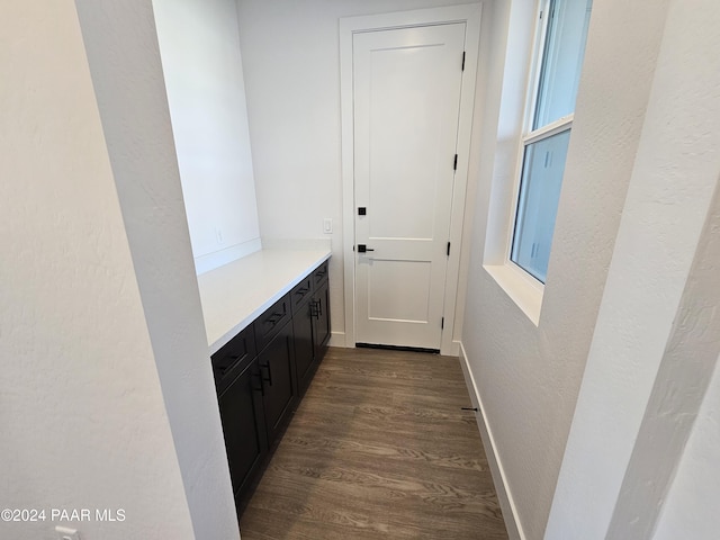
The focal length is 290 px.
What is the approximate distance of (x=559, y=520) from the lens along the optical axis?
0.75 meters

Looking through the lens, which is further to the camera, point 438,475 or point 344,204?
point 344,204

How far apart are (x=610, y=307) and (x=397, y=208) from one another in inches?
73.3

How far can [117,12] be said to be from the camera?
0.50 metres

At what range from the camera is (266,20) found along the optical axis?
7.05 ft

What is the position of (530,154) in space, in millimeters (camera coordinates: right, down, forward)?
(947, -641, 1618)

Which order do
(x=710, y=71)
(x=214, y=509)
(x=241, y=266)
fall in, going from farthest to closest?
1. (x=241, y=266)
2. (x=214, y=509)
3. (x=710, y=71)

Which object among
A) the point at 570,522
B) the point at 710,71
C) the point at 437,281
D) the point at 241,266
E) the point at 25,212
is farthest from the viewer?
the point at 437,281

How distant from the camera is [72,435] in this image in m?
0.76

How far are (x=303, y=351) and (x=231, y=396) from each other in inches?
33.7

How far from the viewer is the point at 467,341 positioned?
2301 millimetres

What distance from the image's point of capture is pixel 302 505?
1.36 metres

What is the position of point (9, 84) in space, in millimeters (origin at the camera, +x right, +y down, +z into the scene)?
(-620, -327, 515)

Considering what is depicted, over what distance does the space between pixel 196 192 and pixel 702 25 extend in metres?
2.05

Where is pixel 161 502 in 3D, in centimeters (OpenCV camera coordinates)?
(-52, 61, 76)

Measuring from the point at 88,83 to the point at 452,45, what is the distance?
2.25 m

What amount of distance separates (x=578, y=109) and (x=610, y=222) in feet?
1.28

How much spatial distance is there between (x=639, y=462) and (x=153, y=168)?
1071 millimetres

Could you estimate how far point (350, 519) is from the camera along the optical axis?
1307 millimetres

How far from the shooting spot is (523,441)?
1.17 meters

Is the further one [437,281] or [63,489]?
[437,281]

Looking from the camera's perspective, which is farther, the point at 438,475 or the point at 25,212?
the point at 438,475

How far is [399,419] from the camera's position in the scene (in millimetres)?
1873
